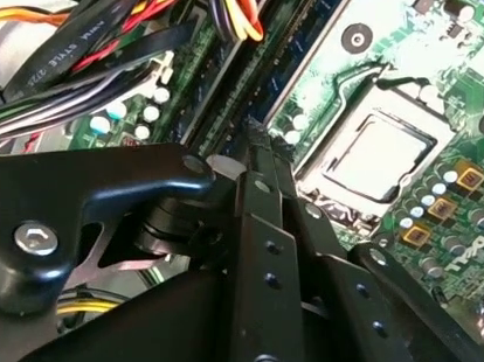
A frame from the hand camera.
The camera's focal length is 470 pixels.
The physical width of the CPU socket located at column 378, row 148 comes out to 2.2 in.
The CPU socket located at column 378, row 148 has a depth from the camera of 7.7 in.
